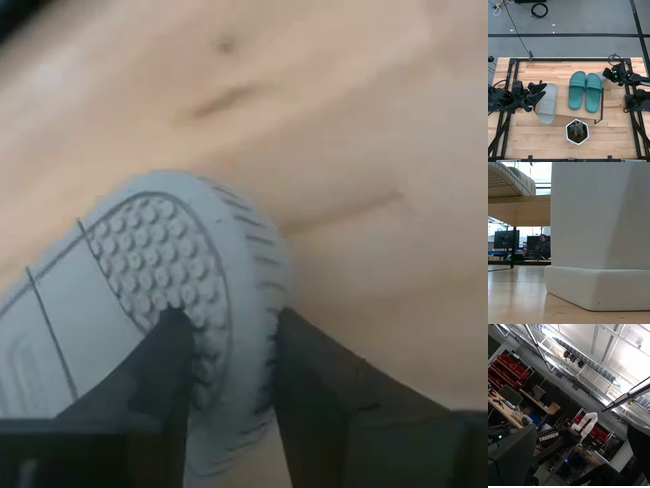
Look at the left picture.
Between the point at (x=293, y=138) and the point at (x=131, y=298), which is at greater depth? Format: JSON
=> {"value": "point at (x=293, y=138)"}
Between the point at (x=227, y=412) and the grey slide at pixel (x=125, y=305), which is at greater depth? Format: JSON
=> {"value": "grey slide at pixel (x=125, y=305)"}
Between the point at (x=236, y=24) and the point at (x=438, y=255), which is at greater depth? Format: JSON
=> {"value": "point at (x=236, y=24)"}
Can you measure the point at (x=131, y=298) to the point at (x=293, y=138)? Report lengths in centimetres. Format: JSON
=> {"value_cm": 7.1}
